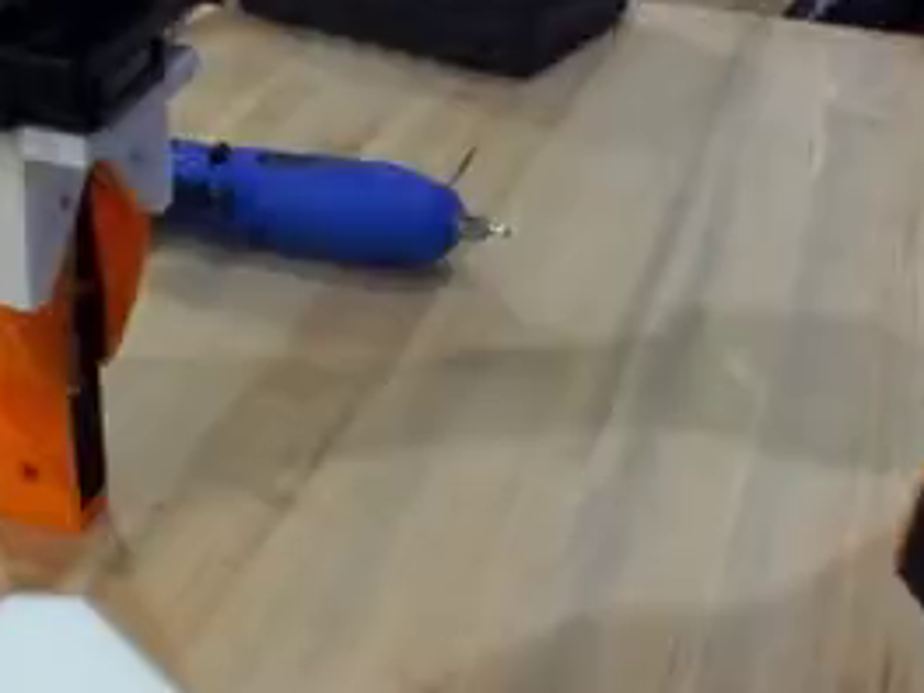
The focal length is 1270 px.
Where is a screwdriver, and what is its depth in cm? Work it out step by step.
Location: (337, 211)
Edge pixels: (331, 260), (342, 159)
Size in pixels = sqrt((342 - 331)^2 + (260 - 159)^2) = 102 px
True size ≈ 4.6 cm
Distance from the camera = focal length * true size / size in pixels = 1270 * 4.6 / 102 = 57.3 cm
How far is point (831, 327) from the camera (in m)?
0.558
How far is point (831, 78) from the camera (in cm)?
81.2
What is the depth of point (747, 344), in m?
0.546
